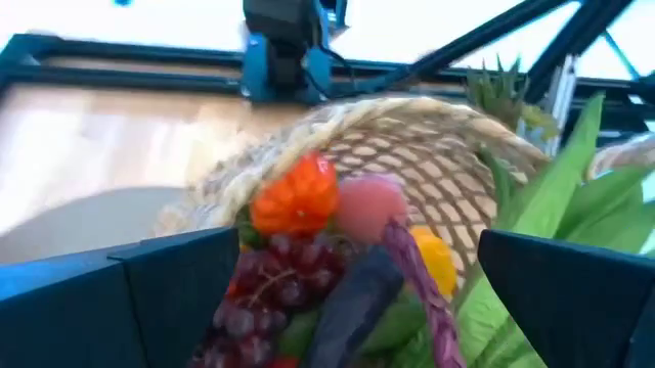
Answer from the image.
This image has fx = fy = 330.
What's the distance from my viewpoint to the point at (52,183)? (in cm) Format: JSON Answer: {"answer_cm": 37.9}
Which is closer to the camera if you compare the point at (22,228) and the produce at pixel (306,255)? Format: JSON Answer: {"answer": "produce at pixel (306,255)"}
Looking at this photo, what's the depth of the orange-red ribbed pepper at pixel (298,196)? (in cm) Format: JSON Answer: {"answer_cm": 24.4}
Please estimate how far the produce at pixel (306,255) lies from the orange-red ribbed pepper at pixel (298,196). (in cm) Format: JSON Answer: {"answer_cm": 4.3}
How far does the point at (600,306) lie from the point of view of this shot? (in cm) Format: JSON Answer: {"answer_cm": 7.1}
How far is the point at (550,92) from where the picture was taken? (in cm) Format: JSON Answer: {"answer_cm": 42.9}
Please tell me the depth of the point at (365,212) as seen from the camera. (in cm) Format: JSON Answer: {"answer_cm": 27.8}
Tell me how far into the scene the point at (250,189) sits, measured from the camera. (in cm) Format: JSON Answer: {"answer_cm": 16.5}
